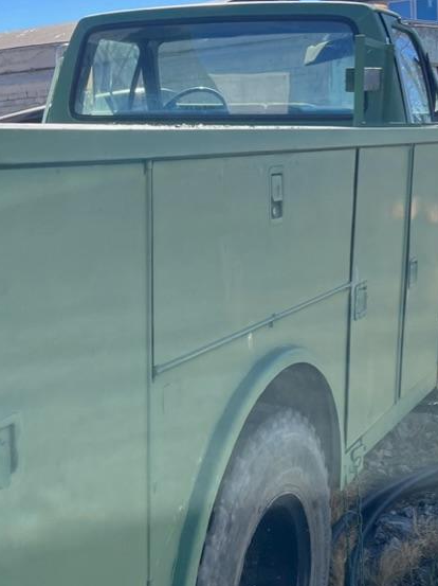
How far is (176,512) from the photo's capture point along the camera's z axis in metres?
2.20

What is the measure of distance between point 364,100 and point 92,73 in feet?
4.22

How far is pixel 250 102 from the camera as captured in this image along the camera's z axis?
4242mm

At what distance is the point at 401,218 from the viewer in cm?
377

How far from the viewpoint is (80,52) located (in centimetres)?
462

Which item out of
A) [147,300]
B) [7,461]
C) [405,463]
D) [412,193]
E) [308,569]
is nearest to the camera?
[7,461]

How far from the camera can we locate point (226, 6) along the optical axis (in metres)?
4.32

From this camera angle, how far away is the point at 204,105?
13.9ft

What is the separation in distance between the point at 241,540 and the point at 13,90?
47.4ft

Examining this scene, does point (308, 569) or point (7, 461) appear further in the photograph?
point (308, 569)

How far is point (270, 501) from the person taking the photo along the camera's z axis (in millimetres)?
2652

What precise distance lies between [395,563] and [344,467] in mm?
847

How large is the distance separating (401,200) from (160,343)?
190cm

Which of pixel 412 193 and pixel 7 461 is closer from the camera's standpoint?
pixel 7 461

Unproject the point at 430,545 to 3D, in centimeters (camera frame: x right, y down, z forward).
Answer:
(83, 99, 412)

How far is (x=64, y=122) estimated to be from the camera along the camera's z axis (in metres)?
4.57

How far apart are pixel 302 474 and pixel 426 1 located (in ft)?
85.6

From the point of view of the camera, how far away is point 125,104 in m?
4.49

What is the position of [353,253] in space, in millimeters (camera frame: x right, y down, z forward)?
(410, -117, 3236)

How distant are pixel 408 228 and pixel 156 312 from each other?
2.02m

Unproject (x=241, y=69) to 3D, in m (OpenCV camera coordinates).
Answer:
(0.09, -0.89, 4.31)

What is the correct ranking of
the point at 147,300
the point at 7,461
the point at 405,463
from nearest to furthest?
the point at 7,461
the point at 147,300
the point at 405,463

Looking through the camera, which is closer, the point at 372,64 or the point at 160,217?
the point at 160,217
